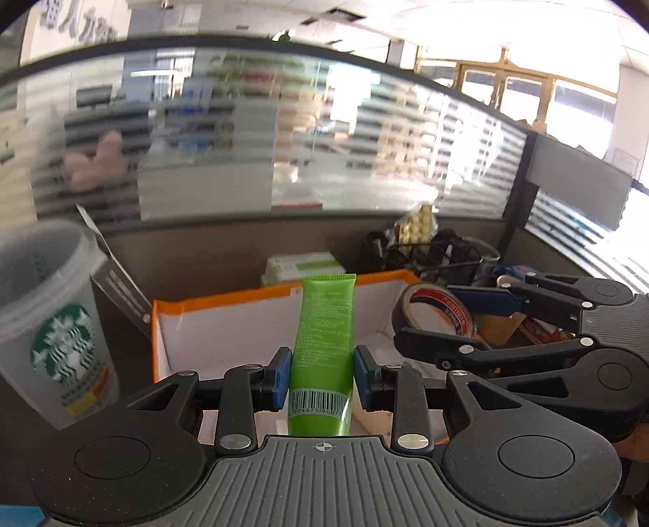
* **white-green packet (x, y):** 302,264
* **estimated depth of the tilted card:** 234 mm.
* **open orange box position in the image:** 227,302
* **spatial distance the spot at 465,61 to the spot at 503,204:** 4733 mm.
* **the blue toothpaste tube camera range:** No blue toothpaste tube in this image.
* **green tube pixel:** 325,336
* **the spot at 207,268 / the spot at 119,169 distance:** 173 mm.
